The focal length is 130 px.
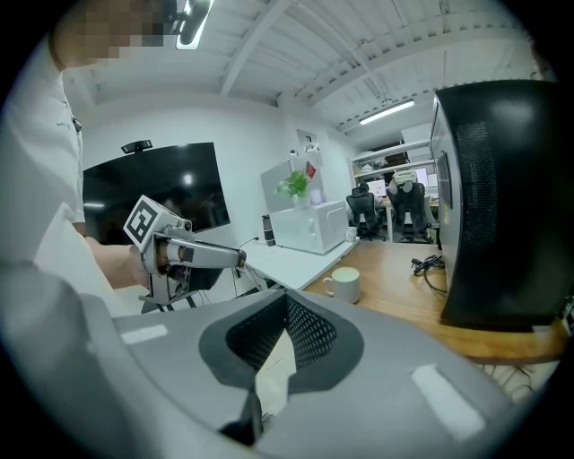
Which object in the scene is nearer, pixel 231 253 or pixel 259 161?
pixel 231 253

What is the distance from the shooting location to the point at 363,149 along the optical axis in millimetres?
3555

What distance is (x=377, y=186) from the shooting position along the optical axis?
2.447m

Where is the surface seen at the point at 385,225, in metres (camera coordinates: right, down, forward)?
(2.016, -0.028, 2.451)

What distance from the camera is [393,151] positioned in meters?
2.372

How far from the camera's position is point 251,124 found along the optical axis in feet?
4.933

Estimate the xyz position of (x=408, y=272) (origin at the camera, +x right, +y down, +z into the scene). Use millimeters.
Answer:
(456, 174, 397)

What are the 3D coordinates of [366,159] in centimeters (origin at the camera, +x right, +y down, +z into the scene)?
(199.3, -171.4, 294.4)

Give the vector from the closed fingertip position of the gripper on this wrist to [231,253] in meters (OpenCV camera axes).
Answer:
(-0.072, -0.015, 0.078)

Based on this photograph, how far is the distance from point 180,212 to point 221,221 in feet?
1.047

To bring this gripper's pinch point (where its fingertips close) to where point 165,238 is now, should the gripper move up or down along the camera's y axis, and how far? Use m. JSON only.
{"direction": "up", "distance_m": 0.036}

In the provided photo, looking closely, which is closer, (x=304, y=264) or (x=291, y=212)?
(x=304, y=264)

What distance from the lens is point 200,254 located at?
0.163 m

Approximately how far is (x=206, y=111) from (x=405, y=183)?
2480mm

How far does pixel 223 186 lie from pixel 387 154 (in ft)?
11.515

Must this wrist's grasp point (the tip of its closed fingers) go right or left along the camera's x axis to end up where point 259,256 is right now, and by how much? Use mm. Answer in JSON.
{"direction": "left", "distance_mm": 181}

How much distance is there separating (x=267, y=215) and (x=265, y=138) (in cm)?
125.8

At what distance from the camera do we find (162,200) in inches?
29.49

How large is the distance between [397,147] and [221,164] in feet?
10.903

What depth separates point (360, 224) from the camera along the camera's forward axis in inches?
95.19

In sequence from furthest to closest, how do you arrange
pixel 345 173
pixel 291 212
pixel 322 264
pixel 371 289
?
1. pixel 345 173
2. pixel 291 212
3. pixel 322 264
4. pixel 371 289

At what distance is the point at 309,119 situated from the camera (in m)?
2.024

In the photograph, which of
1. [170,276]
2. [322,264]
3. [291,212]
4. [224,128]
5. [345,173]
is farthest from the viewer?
[345,173]

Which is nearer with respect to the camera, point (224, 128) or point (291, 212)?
point (291, 212)

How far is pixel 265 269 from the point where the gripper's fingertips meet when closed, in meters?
0.616

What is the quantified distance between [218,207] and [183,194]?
0.930 ft

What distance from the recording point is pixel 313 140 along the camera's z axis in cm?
201.2
